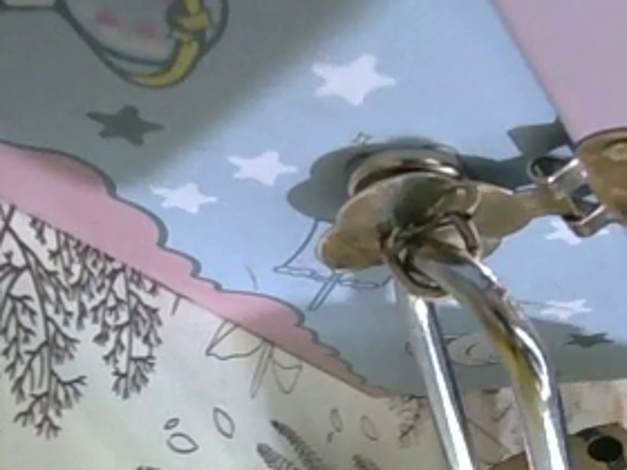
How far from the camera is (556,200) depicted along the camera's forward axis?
8.8 cm

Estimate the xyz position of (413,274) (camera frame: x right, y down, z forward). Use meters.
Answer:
(0.010, 0.004, 0.092)

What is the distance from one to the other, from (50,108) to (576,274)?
2.66 inches

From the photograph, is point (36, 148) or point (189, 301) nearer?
point (36, 148)

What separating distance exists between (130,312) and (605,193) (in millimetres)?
60

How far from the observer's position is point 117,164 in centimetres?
8.9

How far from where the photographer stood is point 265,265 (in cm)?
11.2

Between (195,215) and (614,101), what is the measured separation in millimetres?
47

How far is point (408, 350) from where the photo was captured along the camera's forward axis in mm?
142

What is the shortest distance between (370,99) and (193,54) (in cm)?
1.6

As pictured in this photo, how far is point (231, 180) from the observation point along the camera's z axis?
0.092 m

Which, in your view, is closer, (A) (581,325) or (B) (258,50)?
(B) (258,50)

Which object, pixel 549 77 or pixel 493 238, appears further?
pixel 493 238

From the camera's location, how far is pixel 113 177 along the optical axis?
92 mm

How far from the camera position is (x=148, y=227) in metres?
0.103

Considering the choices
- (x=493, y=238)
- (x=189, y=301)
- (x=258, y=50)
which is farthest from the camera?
(x=189, y=301)

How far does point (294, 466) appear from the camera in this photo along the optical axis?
142 mm

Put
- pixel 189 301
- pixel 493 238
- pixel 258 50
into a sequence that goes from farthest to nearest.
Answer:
pixel 189 301 > pixel 493 238 > pixel 258 50

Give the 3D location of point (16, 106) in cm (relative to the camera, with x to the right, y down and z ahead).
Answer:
(-2.8, -1.2, 8.0)

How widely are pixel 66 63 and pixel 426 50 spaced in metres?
0.030

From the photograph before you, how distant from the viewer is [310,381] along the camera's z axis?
150mm

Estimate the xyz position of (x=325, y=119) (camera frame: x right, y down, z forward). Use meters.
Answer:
(0.001, -0.010, 0.081)
